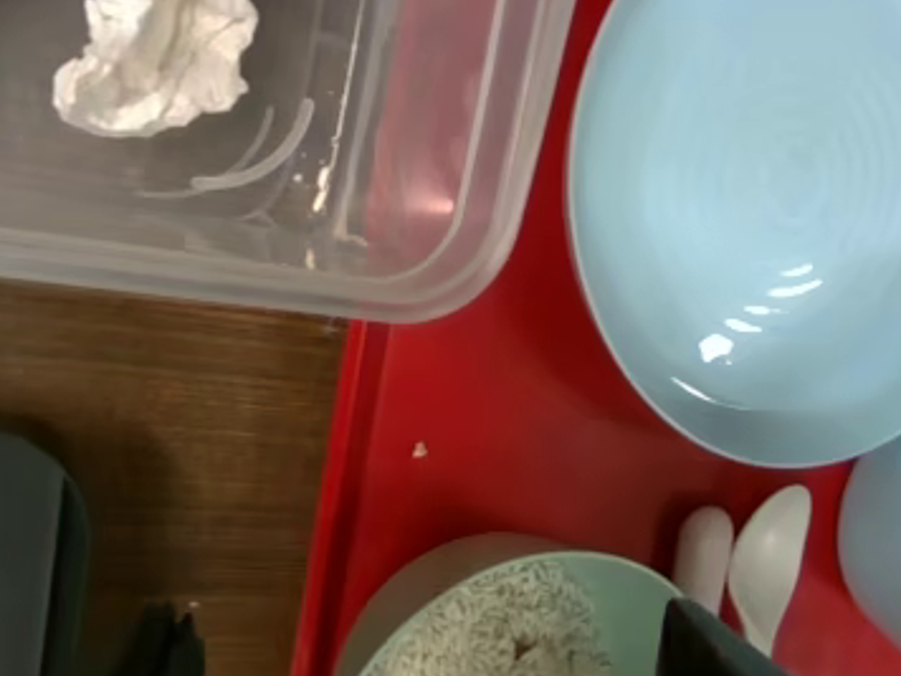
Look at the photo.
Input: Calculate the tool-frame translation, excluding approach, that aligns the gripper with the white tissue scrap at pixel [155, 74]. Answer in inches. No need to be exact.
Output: Left 2 inches; up 2 inches.
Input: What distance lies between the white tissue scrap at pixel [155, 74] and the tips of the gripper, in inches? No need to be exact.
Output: 6 inches.
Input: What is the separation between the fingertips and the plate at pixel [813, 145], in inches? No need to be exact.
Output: 9 inches.
